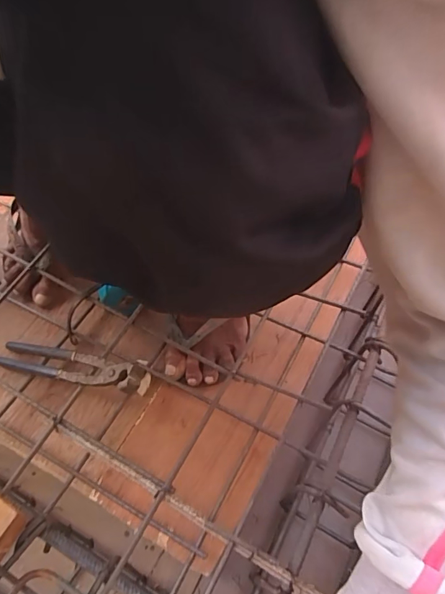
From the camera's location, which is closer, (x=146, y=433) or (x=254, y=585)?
(x=146, y=433)

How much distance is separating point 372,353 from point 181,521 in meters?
0.30

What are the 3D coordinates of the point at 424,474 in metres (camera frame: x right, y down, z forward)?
(0.134, 0.124, 0.289)

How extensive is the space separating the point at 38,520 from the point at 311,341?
0.40 metres

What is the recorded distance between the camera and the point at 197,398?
53.5 centimetres

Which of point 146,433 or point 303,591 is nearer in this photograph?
point 303,591

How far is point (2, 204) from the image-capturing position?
73.7 cm

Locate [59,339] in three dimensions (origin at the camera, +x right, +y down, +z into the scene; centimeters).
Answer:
(-24.0, 7.0, 59.3)

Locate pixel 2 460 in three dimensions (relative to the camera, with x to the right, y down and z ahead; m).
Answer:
(-0.382, 0.290, 0.672)

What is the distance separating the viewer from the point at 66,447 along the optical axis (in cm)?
49.9

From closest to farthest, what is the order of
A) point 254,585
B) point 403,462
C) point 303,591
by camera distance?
point 403,462, point 303,591, point 254,585

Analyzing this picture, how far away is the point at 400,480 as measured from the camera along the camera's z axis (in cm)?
30.3

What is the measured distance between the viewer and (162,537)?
1.446ft

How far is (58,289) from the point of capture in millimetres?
620

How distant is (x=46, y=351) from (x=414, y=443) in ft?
1.39

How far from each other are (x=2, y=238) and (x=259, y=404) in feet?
1.67

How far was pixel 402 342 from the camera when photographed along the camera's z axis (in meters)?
0.34

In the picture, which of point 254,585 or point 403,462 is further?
point 254,585

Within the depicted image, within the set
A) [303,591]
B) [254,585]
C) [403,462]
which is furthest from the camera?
[254,585]

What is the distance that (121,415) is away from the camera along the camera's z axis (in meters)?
0.52

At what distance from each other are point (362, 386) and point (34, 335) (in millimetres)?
449

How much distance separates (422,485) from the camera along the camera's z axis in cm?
28.7
